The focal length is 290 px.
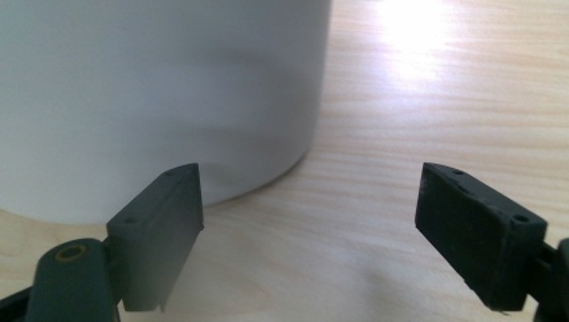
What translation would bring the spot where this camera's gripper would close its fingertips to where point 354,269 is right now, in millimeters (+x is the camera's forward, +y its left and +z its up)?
(21, -24, -43)

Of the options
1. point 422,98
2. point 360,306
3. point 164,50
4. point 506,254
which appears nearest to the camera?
point 506,254

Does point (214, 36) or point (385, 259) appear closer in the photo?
point (214, 36)

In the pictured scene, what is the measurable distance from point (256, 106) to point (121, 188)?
0.060 metres

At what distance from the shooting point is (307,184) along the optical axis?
0.158 metres

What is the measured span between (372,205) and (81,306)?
0.422 ft

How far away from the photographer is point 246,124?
4.63 inches

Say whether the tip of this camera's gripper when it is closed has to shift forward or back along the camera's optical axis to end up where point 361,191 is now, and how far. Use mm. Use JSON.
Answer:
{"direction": "forward", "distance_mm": 41}

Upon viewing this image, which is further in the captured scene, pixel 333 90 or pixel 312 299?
pixel 333 90

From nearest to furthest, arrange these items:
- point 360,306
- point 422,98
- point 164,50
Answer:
point 164,50 < point 360,306 < point 422,98

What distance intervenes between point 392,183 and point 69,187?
0.153m

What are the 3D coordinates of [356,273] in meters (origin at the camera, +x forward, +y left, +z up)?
(0.133, -0.033, -0.051)

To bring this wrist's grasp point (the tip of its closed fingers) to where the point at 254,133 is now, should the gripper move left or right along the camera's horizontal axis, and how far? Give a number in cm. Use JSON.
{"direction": "left", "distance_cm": 2.1}

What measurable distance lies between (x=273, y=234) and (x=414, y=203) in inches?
2.89

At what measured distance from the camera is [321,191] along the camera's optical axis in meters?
0.155

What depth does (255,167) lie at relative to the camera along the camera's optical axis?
0.140m

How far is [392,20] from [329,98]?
3.98 inches

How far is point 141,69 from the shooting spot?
9.0 centimetres

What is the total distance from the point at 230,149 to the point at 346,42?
15.6 centimetres

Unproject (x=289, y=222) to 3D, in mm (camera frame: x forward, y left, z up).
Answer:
(147, -3, -31)

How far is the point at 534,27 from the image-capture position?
21.8 cm

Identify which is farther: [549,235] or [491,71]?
[491,71]

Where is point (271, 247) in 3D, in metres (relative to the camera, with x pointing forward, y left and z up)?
(0.141, 0.006, -0.042)

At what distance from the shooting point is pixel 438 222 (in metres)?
0.088

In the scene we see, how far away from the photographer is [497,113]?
176 millimetres

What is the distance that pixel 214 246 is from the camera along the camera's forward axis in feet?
0.470

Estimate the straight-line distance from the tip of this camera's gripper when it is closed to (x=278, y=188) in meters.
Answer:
0.047
